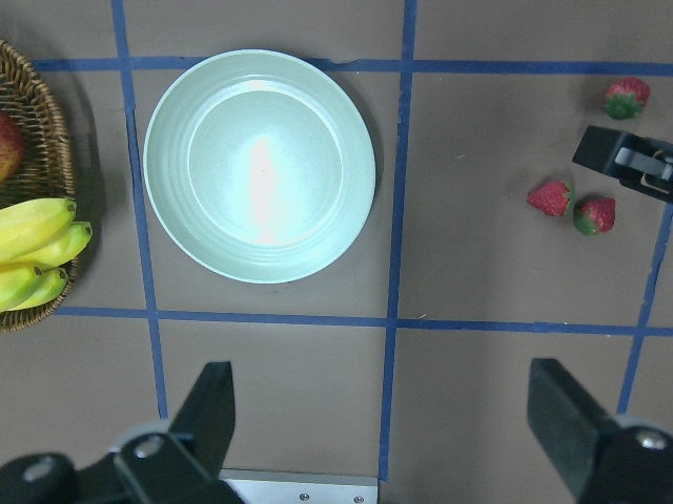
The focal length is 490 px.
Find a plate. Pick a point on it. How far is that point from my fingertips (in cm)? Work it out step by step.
Where the fingertips would meet: pixel (380, 369), depth ≈ 15.9 cm
Plate: pixel (258, 156), depth ≈ 42.8 cm
Forward = object depth - fingertip depth = 42.8 - 15.9 = 26.9 cm
Right of the fingertips ≈ -8.7 cm
Down from the fingertips ≈ -12.0 cm
Straight-line distance = sqrt(forward^2 + right^2 + down^2) = sqrt(26.9^2 + (-8.7)^2 + (-12.0)^2) = 30.7 cm
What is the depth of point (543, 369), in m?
0.14
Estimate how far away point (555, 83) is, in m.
0.40
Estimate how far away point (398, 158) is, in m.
0.43
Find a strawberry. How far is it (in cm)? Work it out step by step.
Position in the image: (627, 95)
Edges: (616, 118), (636, 78)
Size in the image = sqrt((636 - 616)^2 + (118 - 78)^2) = 45 px
Real size ≈ 3.3 cm
Depth = focal length * real size / size in the image = 490 * 3.3 / 45 = 35.9 cm
